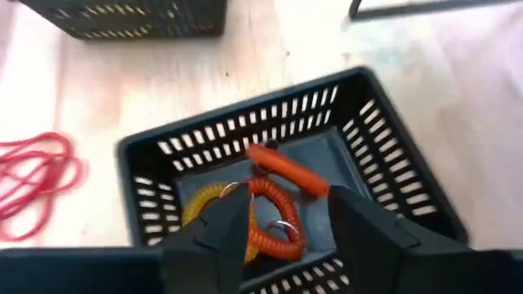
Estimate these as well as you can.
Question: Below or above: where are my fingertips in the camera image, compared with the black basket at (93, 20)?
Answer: below

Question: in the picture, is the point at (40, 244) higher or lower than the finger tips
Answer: lower

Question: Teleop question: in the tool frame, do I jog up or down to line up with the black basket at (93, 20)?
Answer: up

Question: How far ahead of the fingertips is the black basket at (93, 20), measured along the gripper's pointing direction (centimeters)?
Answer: 12.6

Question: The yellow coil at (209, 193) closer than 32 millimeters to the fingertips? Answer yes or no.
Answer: no

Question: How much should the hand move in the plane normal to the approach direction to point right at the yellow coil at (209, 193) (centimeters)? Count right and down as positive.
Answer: [-4.6, 3.3]

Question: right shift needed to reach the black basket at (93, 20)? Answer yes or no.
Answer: no

